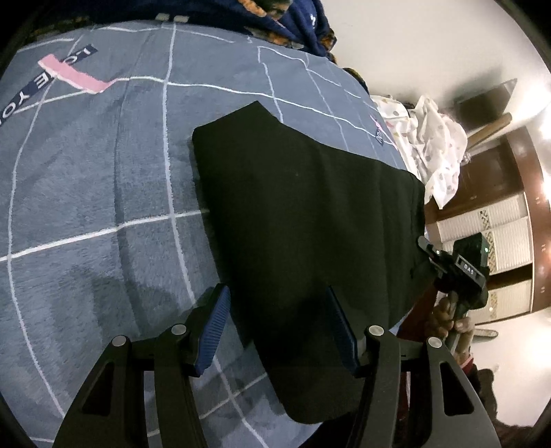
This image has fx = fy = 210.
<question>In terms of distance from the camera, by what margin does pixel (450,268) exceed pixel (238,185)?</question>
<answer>94 mm</answer>
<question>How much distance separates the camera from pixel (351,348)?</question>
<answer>66 mm</answer>
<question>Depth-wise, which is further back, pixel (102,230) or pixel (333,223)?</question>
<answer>Pixel (333,223)</answer>
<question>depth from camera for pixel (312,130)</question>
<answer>240 mm</answer>
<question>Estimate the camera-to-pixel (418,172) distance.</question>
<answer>771 mm</answer>
